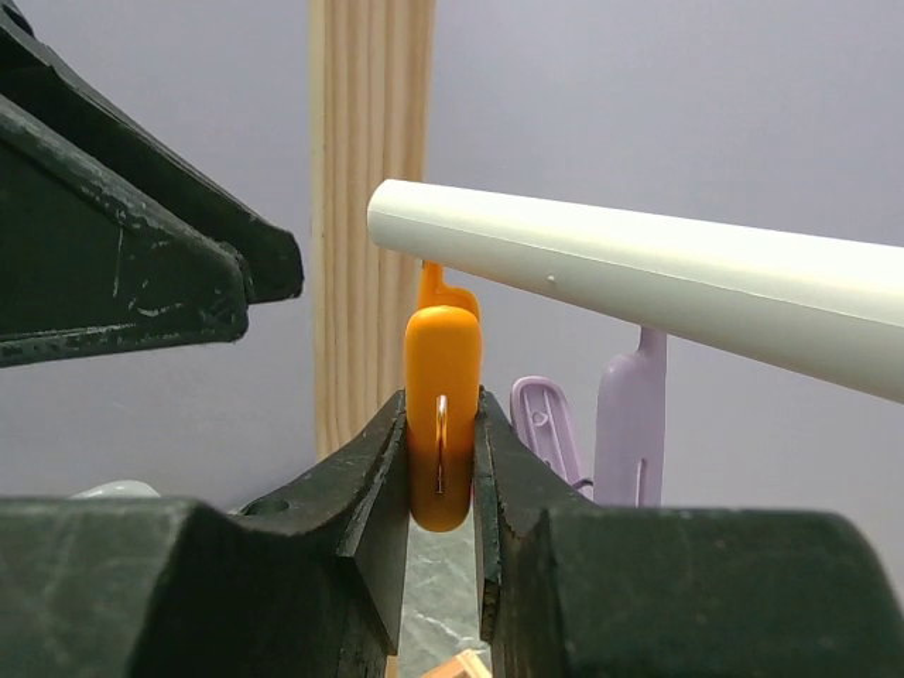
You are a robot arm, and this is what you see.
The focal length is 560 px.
is the orange clip at pixel 444,339 over 1 inch wide
A) No B) Yes
=> A)
